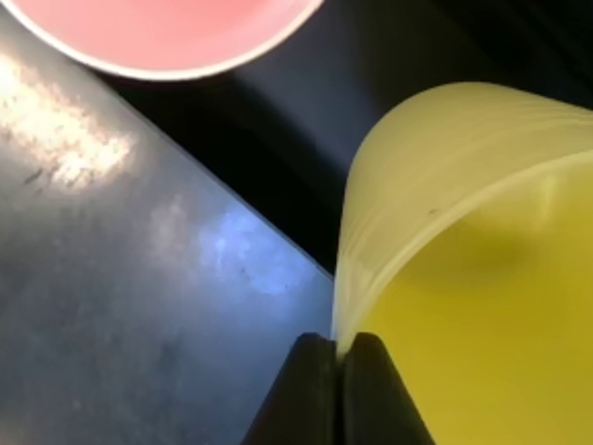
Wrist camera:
How far is the point at (169, 394) from where the picture was taken? Use inches.
10.1 in
How far is the point at (442, 409) from where the picture was taken? Use inches.
5.7 in
How far is the point at (35, 197) from where the picture was taken? Use inches.
8.9 in
